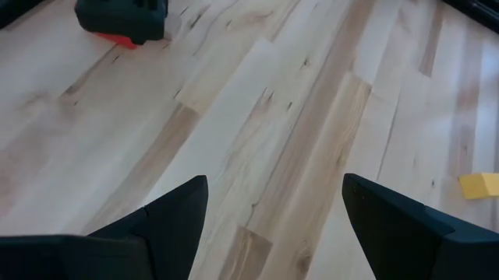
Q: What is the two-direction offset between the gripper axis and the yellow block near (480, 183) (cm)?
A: Move the gripper 27.8 centimetres right and 10.0 centimetres down.
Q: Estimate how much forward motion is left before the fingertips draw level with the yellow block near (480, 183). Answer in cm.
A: The yellow block near (480, 183): 18.4 centimetres.
